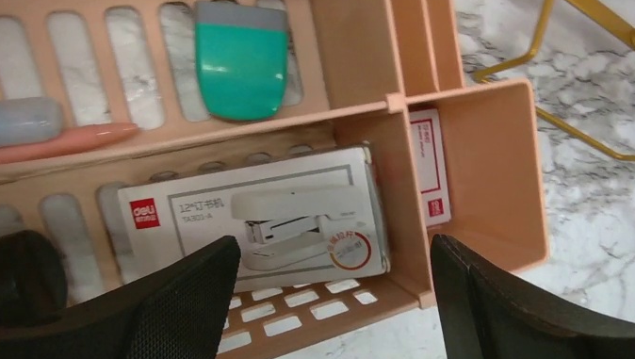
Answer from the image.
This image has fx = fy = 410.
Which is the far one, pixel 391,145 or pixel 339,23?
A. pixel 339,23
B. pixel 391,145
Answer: A
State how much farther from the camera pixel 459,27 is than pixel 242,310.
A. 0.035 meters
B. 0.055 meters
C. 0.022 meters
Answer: B
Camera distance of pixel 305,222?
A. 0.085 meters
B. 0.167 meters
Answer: B
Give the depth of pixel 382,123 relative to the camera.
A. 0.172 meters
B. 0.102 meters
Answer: A
